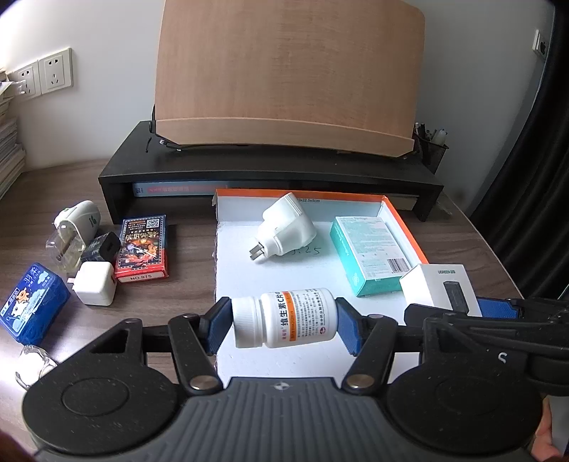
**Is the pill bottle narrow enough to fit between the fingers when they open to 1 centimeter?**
nope

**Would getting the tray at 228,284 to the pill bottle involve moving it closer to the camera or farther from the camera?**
closer

